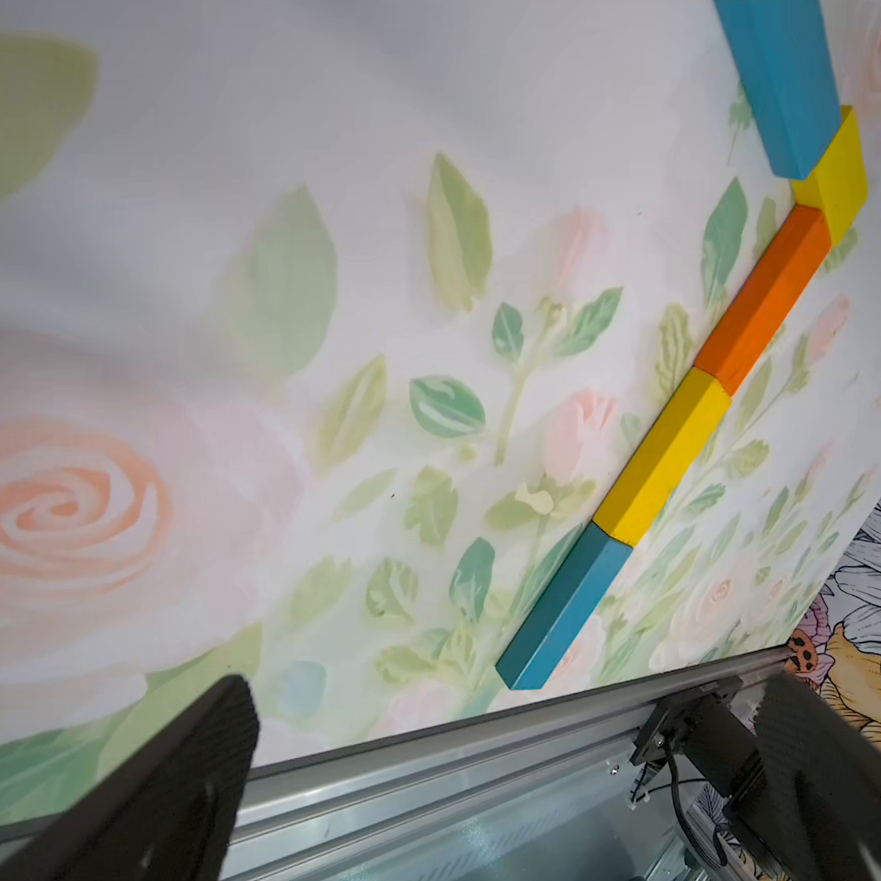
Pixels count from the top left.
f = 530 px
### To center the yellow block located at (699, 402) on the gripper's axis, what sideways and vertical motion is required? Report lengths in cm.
right 8.8 cm and down 2.3 cm

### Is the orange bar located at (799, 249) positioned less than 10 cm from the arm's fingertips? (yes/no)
no

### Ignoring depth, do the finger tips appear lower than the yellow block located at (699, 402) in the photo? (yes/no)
yes

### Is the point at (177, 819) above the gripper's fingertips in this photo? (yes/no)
no

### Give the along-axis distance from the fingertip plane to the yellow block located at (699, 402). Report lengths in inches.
approximately 6.5 in

